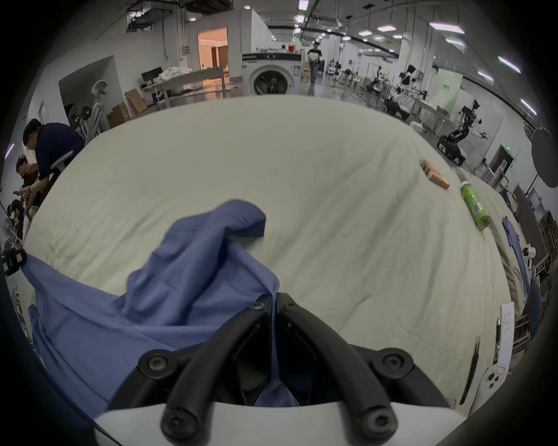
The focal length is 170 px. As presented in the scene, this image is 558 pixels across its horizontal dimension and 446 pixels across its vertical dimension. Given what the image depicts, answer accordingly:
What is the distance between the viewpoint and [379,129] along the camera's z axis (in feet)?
1.363

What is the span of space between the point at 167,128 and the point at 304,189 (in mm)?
480

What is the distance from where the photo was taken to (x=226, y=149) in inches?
10.99

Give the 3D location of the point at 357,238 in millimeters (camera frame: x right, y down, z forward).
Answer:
(91, 18, 180)

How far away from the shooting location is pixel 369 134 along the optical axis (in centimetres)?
37.1

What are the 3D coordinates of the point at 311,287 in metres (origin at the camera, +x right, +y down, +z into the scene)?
(0.031, 0.061, 0.148)

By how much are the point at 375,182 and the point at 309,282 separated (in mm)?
205

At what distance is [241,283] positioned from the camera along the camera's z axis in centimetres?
11.8

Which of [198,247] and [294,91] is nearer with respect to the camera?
[198,247]

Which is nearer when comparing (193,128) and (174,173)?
(174,173)

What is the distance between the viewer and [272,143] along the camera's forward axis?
29.6 cm

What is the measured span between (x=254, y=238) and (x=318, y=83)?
6699 millimetres

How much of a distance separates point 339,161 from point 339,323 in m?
0.254

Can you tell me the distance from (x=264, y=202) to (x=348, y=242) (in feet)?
0.366

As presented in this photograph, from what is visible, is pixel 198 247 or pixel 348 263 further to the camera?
pixel 348 263

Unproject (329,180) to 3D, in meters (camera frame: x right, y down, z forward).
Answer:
(0.075, -0.064, 0.235)

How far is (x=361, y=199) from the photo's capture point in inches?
8.52

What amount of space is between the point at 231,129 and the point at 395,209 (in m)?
0.370

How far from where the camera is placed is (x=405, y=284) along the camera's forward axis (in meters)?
0.146

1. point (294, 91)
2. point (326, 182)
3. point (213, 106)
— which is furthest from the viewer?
point (294, 91)

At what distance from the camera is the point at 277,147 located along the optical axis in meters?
0.285

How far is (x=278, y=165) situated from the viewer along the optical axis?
0.827 ft

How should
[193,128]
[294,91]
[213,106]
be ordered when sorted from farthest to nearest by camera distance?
1. [294,91]
2. [213,106]
3. [193,128]
